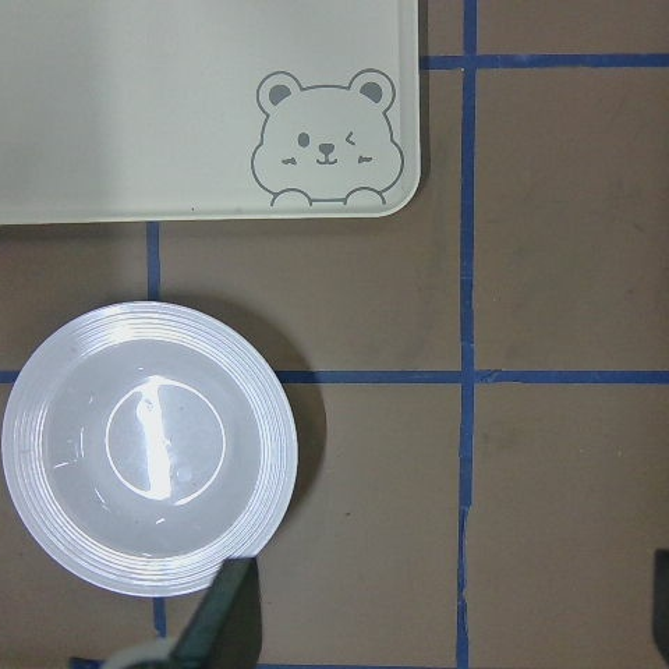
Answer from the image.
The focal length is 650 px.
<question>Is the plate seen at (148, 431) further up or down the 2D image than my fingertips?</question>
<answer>Up.</answer>
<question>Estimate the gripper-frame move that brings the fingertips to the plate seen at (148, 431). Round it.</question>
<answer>Left: 8 inches; down: 2 inches; forward: 13 inches.</answer>
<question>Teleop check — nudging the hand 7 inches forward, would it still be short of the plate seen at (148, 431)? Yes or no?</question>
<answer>Yes.</answer>
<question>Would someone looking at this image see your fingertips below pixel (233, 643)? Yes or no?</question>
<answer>No.</answer>
